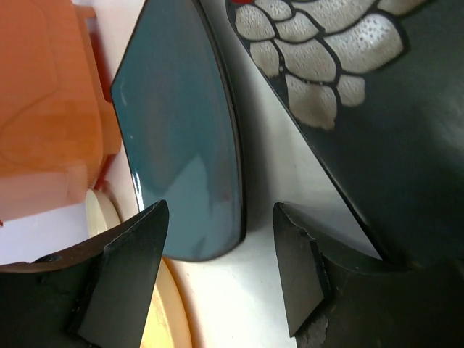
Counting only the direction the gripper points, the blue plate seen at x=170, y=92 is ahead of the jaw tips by 8.7 cm.
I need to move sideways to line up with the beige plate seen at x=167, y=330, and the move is 5.1 cm to the left.
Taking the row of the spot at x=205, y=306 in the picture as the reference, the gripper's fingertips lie above it.
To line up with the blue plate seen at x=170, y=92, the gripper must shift left.
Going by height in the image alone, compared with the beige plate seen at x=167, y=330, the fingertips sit higher.
